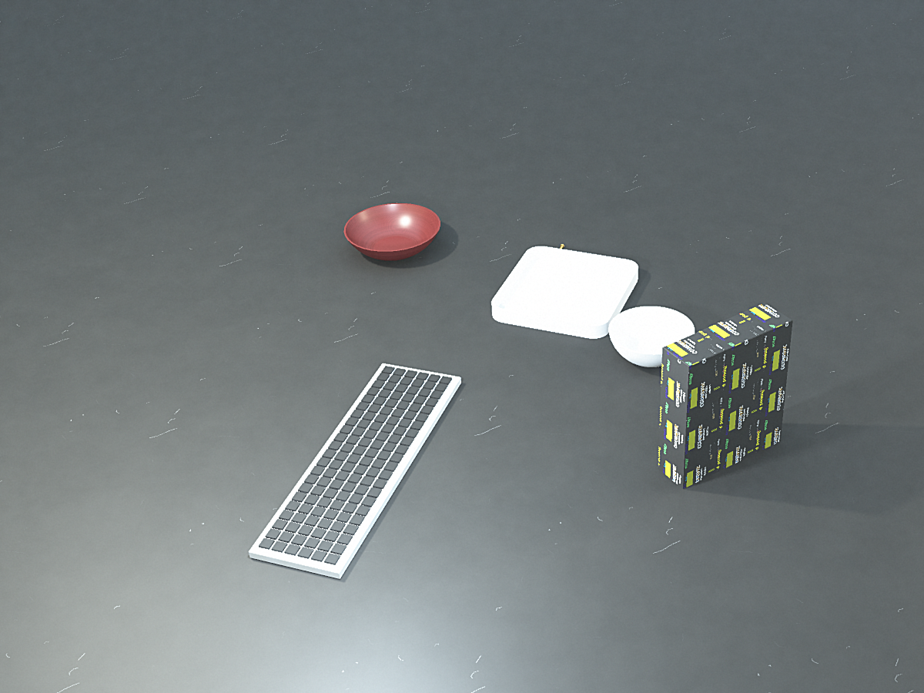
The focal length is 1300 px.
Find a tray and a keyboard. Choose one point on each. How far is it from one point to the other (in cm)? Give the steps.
Tray: pixel (565, 292), depth ≈ 217.3 cm
Keyboard: pixel (356, 472), depth ≈ 180.4 cm
Difference across the image ≈ 41.4 cm
Depth difference = 217.3 − 180.4 = 36.9 cm
Straight-line distance = √(difference across the image² + depth difference²) = √(41.4² + 36.9²) = 55.5 cm
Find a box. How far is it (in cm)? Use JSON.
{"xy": [723, 393], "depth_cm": 170.7}
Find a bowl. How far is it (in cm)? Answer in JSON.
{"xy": [647, 333], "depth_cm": 204.3}
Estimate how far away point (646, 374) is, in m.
1.977
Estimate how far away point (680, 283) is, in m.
2.178
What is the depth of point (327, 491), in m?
1.774
